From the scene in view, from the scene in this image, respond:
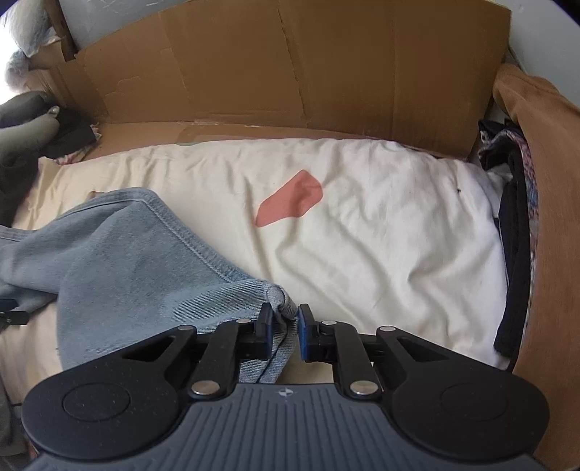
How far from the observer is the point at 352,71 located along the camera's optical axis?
24.7cm

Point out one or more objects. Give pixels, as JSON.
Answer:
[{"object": "jeans", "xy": [120, 261]}]

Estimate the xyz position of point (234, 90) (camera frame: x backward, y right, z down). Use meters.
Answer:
(-0.346, -0.082, -0.236)

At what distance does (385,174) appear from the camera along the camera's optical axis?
0.262 metres

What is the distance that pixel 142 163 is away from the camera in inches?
13.68

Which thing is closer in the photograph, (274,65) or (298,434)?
(298,434)

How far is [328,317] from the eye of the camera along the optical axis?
0.205 metres

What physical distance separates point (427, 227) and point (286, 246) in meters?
0.133

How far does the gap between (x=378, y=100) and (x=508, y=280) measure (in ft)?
0.785

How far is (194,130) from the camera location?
0.408 meters

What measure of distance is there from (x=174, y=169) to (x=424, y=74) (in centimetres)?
32.5

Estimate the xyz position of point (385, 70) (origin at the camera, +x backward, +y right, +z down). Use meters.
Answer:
(-0.227, 0.101, -0.188)

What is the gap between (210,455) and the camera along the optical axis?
3.6 cm

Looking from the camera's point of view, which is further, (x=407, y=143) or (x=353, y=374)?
(x=407, y=143)

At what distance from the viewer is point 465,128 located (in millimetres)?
247

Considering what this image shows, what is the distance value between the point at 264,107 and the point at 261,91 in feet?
0.087

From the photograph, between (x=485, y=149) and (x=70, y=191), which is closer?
(x=485, y=149)

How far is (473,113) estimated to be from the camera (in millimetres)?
222
